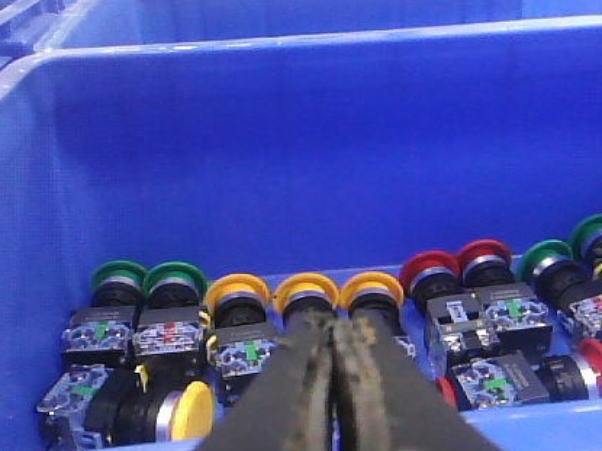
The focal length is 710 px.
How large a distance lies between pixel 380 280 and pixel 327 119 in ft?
0.33

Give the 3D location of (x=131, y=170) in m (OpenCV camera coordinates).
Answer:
(-0.102, -0.033, 0.433)

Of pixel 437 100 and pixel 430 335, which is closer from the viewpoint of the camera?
pixel 430 335

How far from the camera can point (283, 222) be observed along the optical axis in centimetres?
45.9

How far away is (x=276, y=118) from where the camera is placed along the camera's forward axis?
0.42 m

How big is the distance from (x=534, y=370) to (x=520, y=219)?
138 mm

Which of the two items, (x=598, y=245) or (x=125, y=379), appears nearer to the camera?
(x=125, y=379)

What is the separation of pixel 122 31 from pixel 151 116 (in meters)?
0.26

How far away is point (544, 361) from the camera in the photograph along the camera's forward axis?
35.4cm

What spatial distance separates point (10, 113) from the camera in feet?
1.16

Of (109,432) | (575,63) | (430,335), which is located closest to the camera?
(109,432)

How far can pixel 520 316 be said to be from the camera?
390 millimetres

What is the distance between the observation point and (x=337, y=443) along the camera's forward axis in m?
0.10

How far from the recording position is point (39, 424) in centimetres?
35.0

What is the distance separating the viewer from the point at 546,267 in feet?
1.39

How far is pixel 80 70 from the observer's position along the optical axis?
15.94 inches

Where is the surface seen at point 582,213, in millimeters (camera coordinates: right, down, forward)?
(188, -8, 470)

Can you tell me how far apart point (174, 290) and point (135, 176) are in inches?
2.95

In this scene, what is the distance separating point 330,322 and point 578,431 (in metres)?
0.06

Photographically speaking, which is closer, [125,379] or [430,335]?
[125,379]

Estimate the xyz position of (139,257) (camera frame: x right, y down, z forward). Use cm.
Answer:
(-10.3, 2.0, 46.1)

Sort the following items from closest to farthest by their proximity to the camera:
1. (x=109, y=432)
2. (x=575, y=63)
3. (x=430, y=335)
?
(x=109, y=432)
(x=430, y=335)
(x=575, y=63)

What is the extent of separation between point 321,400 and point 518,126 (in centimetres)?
37.5
